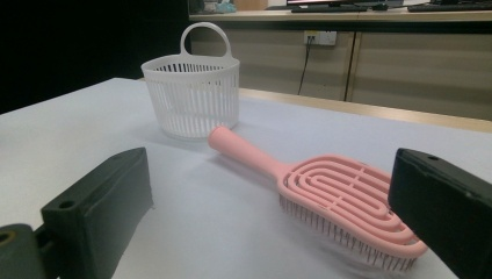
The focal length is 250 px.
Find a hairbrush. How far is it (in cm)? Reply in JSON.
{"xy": [325, 188], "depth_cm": 20.4}
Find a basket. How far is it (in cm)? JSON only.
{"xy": [193, 97], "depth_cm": 31.4}
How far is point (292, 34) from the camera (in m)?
1.425
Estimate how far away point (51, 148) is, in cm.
34.9
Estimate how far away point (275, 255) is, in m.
0.188
